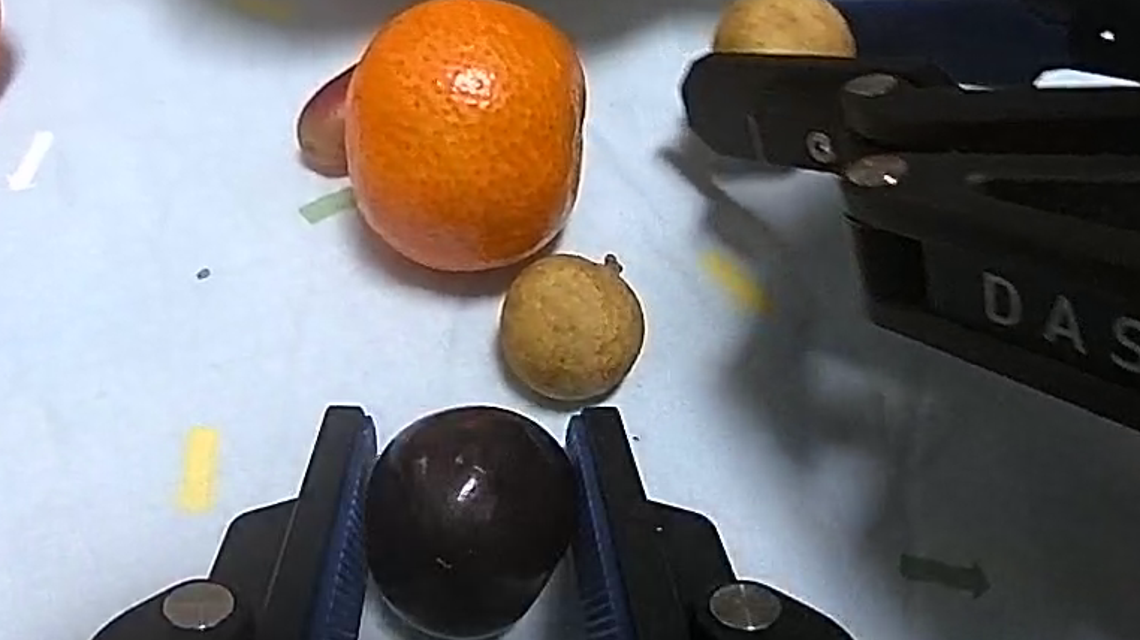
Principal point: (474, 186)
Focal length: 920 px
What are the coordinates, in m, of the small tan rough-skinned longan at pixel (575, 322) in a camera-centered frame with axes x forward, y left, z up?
0.133, -0.015, -0.018
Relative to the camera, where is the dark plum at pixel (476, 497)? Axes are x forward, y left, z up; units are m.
0.102, -0.001, -0.034
